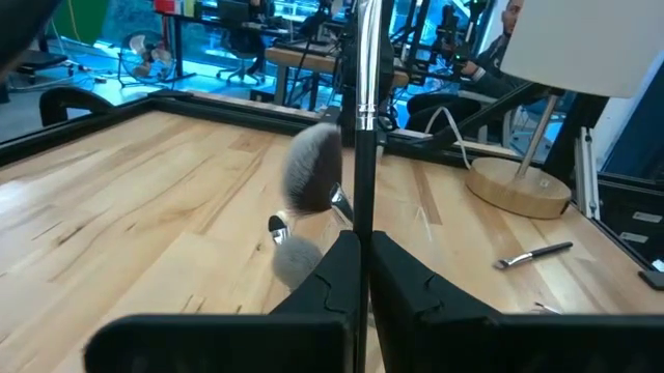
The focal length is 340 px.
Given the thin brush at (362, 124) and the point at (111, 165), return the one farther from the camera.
the point at (111, 165)
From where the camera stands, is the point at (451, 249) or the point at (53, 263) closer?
the point at (53, 263)
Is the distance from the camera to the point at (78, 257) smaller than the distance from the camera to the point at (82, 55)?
yes
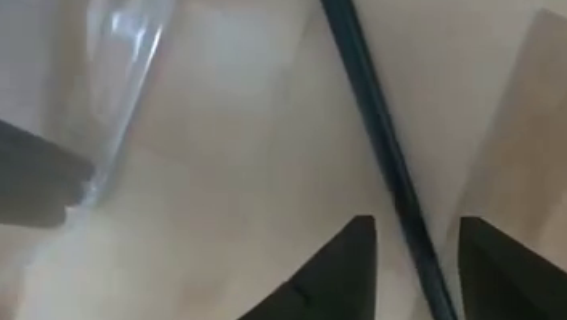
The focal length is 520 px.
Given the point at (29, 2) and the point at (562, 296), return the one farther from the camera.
the point at (29, 2)
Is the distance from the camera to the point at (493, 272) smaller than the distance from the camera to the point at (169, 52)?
yes
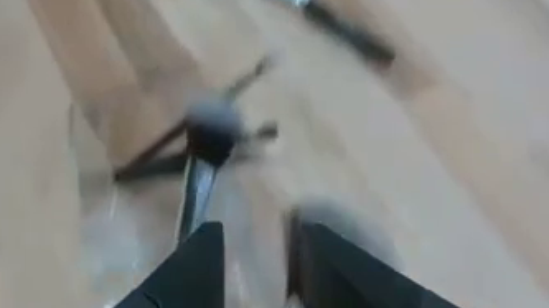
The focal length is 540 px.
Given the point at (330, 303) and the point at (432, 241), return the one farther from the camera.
the point at (432, 241)
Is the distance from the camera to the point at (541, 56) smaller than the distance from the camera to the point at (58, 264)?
no
